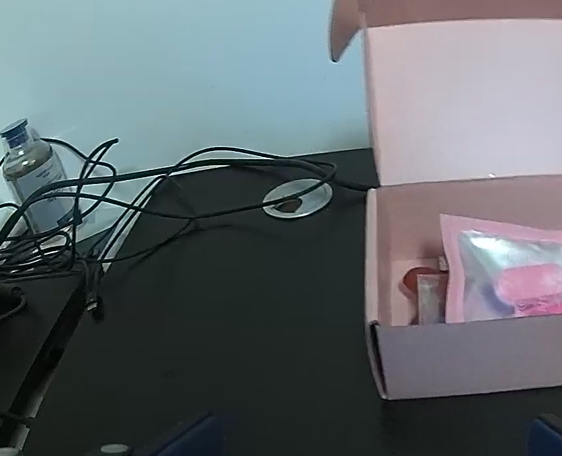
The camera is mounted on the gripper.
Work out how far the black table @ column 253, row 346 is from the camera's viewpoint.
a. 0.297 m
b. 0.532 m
a

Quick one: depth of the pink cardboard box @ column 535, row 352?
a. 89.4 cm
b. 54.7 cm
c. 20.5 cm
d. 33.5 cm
c

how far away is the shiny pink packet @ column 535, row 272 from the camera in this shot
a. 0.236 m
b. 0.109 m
a

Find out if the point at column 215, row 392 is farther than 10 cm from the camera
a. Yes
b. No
a

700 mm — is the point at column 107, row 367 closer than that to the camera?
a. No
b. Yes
b

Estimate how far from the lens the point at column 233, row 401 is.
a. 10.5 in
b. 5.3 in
a

